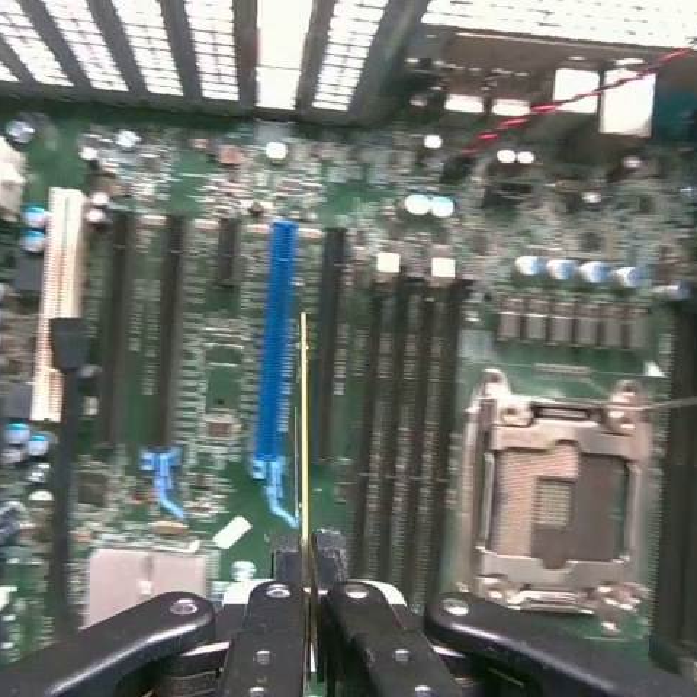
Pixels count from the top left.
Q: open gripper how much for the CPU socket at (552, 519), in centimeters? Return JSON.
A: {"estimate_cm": 7.6}
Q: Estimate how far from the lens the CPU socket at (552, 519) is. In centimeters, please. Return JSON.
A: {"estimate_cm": 22.5}
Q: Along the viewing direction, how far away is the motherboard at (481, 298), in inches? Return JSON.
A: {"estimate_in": 8.9}
